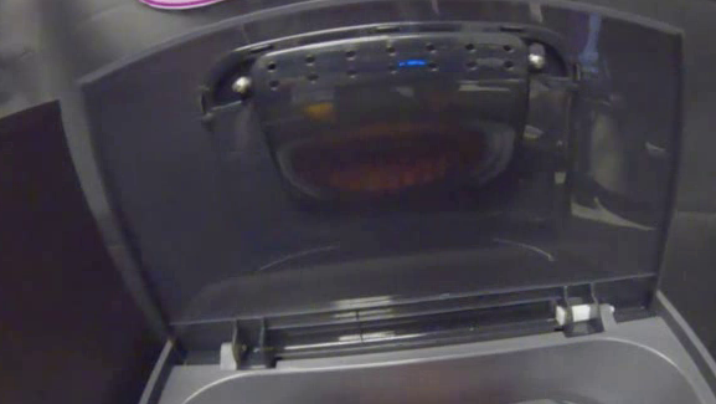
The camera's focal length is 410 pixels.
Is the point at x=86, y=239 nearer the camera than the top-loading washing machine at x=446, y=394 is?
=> yes
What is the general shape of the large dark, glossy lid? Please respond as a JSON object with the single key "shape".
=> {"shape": "roughly rectangular with a curved far edge"}
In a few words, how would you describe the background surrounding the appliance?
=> Mostly dark grey and black
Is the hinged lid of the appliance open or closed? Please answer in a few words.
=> The lid is open.
